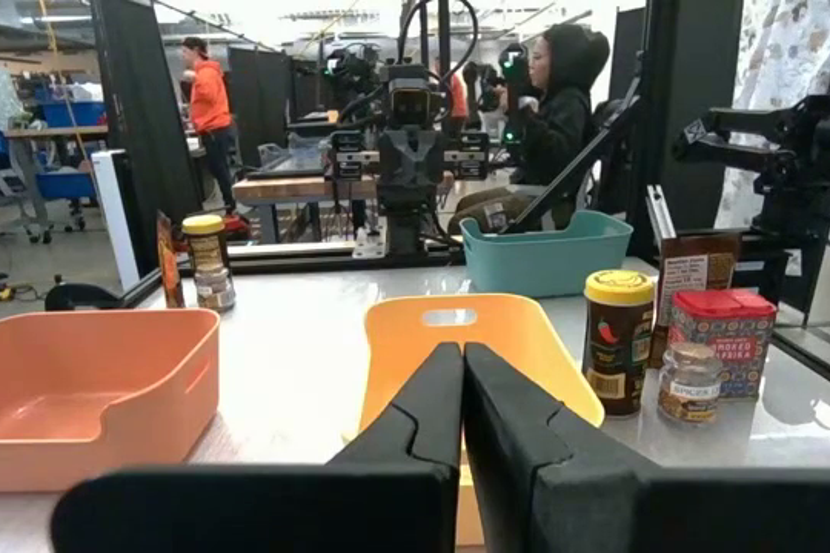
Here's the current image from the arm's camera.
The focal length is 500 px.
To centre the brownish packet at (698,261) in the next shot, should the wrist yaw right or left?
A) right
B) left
A)
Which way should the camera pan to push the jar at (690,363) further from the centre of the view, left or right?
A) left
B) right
A)
